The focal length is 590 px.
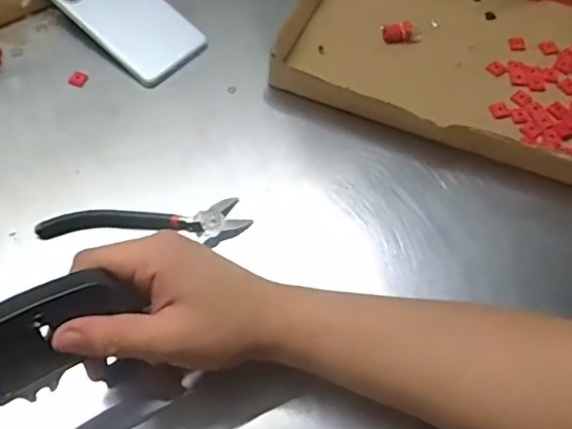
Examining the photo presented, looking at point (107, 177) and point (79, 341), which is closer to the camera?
point (79, 341)

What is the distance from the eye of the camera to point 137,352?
12.25 inches

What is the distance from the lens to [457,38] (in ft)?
1.77

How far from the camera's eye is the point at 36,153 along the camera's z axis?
47.0cm

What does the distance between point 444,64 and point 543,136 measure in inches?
4.17

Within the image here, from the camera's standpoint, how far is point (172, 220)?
1.401 feet

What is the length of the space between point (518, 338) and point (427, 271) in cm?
11.2

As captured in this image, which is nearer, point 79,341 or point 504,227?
point 79,341

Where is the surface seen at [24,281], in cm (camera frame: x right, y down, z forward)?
(-18.5, 4.6, 41.2)

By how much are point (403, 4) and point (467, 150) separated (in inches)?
6.93

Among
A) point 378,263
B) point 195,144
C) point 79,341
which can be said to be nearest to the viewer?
point 79,341

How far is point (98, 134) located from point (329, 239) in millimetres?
209

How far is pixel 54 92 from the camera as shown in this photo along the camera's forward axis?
19.80 inches

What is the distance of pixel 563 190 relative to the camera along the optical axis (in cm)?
45.6

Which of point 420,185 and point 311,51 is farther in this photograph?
point 311,51

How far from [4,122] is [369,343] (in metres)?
0.36

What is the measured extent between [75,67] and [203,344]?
31.4cm

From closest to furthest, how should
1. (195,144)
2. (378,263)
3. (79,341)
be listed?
(79,341), (378,263), (195,144)

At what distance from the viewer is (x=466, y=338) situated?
33.7cm

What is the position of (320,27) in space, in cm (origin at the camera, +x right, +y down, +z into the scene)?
(3.1, -17.2, 53.1)

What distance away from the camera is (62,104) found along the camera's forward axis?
0.49 meters

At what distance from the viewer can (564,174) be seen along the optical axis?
445 mm

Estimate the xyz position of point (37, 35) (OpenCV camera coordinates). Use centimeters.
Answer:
(-23.2, -16.7, 52.9)
